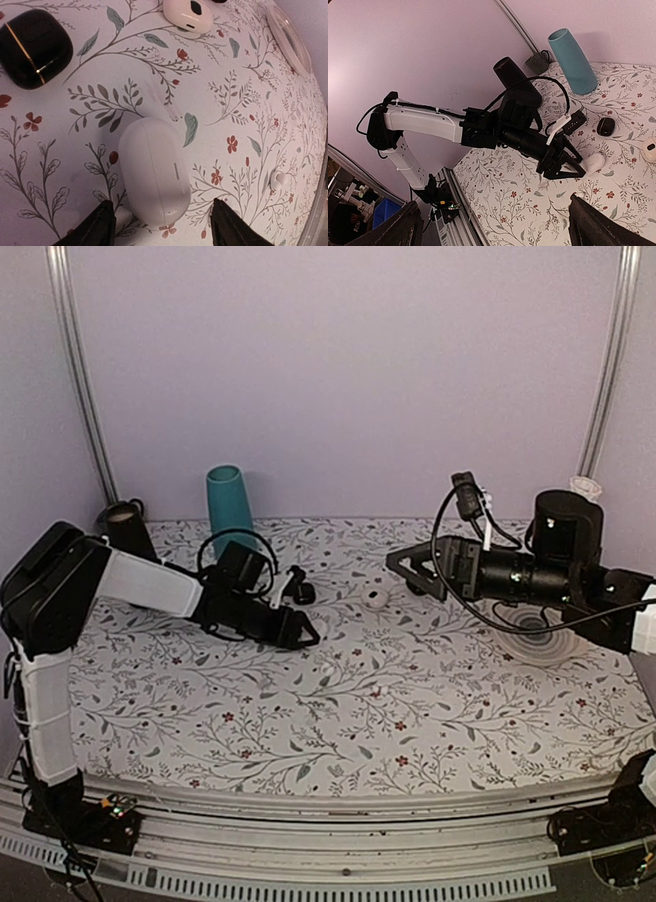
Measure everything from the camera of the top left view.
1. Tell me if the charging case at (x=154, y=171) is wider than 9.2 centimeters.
No
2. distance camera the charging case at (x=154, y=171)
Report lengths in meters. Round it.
0.09
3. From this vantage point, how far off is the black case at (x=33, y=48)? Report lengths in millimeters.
71
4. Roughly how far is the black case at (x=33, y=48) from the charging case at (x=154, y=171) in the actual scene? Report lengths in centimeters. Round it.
9
